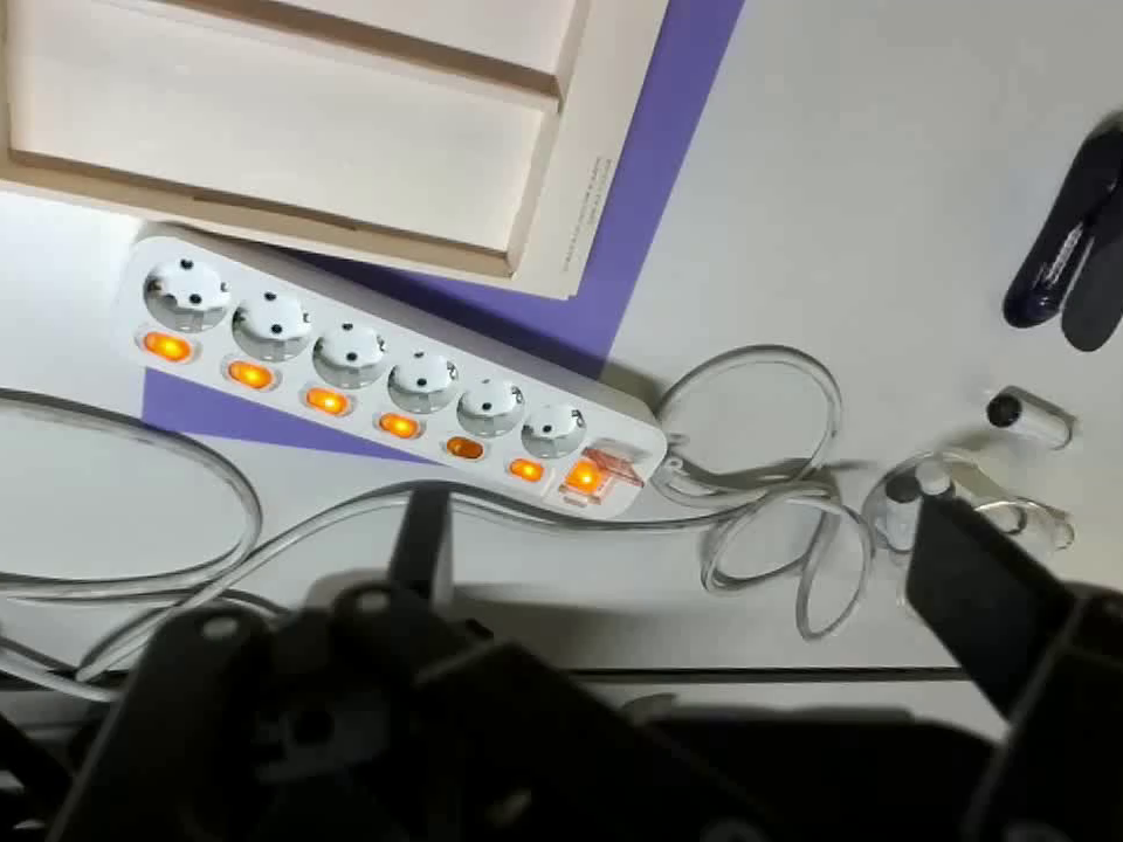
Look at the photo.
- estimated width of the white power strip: 8.1 centimeters.
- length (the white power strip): 32.0 centimeters.
